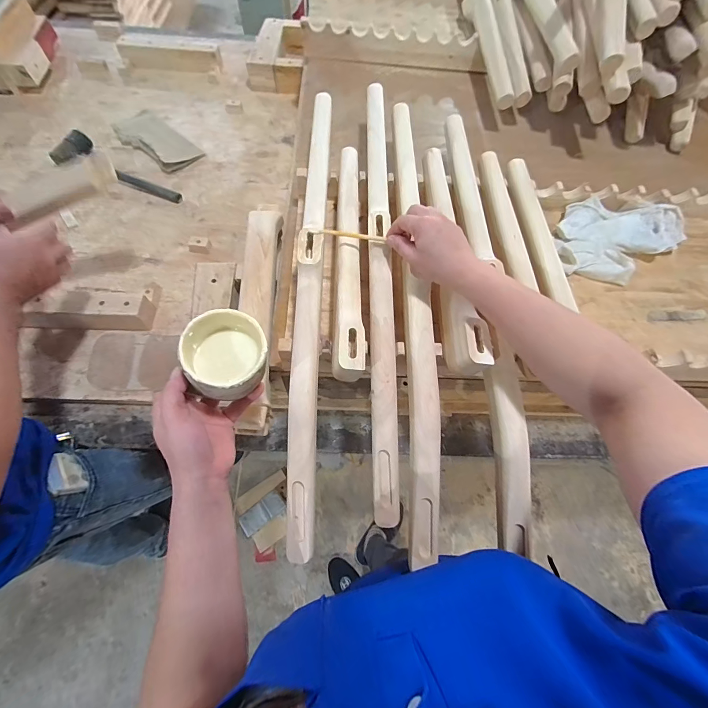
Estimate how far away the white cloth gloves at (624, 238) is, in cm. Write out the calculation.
Opposite edges: (556, 228), (685, 240)
True size ≈ 22.9 cm
Size in pixels = √((685 − 556)² + (240 − 228)²) = 130 px
Focal length ≈ 350 px
Distance from the camera = focal length × true size / size in pixels = 350 × 22.9 / 130 = 61.7 cm
